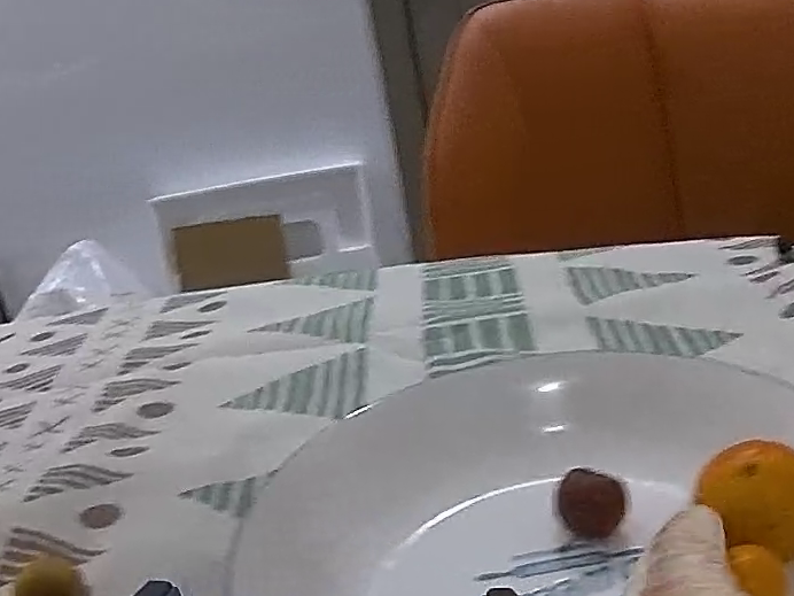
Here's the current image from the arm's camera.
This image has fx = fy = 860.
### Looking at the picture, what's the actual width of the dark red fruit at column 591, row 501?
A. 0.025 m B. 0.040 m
A.

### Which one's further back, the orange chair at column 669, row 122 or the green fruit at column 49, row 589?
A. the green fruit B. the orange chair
B.

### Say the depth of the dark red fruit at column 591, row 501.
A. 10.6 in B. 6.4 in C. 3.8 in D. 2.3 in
A.

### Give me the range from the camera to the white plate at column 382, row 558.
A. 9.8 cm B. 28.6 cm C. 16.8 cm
B.

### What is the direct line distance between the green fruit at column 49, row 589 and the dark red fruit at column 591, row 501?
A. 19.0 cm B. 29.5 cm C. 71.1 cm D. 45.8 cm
A.

